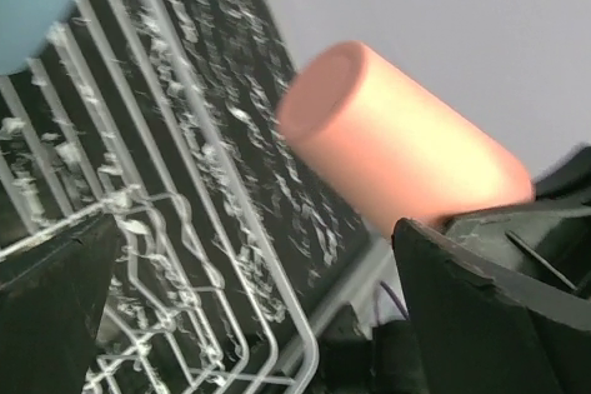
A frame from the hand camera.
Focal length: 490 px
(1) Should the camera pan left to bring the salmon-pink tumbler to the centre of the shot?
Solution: no
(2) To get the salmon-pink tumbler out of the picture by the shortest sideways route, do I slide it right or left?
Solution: right
